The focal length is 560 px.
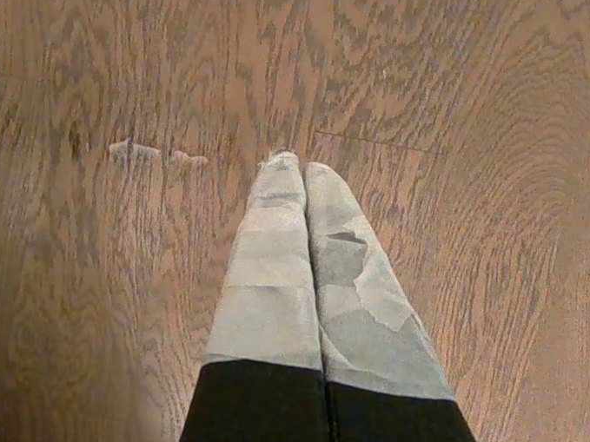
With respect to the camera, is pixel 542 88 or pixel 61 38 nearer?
pixel 61 38

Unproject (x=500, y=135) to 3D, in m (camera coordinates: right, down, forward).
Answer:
(0.192, -0.081, 0.546)

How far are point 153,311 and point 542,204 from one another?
0.39 metres

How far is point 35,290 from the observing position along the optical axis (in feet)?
1.70

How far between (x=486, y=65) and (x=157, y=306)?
384 millimetres

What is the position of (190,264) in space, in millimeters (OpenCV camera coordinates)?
(-101, 41, 529)

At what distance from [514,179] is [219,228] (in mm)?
287

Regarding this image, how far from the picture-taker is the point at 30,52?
1.593 feet

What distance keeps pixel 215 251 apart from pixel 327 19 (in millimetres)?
238

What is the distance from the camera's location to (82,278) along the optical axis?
1.708 feet

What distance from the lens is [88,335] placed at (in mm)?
530

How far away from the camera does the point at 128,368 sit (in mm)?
539

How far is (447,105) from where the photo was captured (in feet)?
1.75

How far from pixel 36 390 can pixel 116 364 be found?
0.272ft

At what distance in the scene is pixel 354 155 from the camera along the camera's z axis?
0.53 meters

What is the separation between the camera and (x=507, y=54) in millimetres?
534

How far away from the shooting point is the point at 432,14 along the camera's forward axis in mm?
520

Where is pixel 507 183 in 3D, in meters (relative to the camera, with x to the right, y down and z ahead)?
(0.202, -0.036, 0.554)

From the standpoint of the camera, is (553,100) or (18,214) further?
(553,100)

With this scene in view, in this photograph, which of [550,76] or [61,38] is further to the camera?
[550,76]

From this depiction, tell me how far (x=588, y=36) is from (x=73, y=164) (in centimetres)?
49.6
